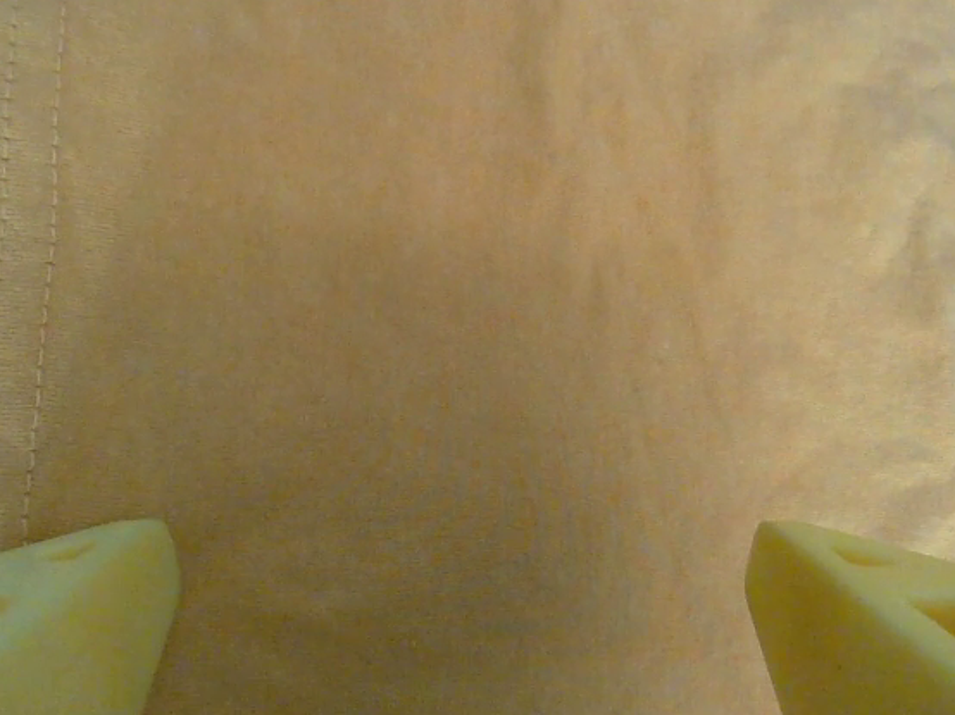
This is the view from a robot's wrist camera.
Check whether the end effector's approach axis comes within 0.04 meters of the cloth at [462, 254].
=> yes
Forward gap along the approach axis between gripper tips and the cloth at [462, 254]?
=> 45 millimeters forward.
